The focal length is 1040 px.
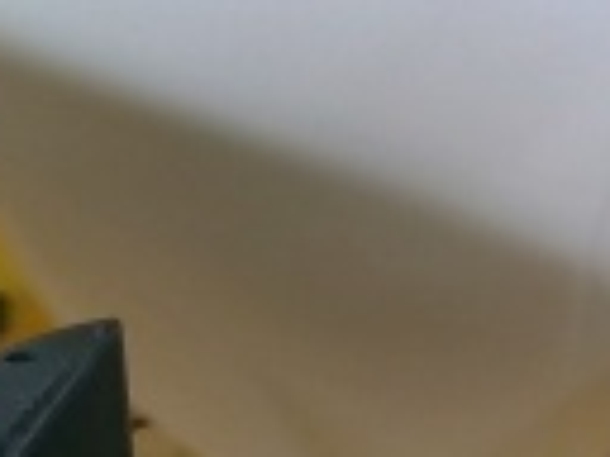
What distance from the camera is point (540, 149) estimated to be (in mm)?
79

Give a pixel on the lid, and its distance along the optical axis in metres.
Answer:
[350, 30], 0.084 metres

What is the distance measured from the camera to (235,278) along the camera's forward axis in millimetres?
108

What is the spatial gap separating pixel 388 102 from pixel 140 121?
0.025m

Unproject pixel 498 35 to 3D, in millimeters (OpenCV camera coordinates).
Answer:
(15, -15, 79)

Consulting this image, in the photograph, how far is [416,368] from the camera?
10.2cm

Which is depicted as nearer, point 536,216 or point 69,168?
point 536,216

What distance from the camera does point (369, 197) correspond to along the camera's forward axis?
0.288ft

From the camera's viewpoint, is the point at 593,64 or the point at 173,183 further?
the point at 173,183

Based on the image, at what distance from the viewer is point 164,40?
0.091 meters

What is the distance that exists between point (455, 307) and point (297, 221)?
16 millimetres

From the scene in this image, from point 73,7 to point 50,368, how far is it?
0.032 metres

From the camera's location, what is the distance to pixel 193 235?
0.106m

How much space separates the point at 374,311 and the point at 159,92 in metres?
0.028

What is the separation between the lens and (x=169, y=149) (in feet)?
0.321

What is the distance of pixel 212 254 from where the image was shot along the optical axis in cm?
10.6

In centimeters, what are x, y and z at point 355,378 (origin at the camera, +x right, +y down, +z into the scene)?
(0.6, 1.6, 11.0)
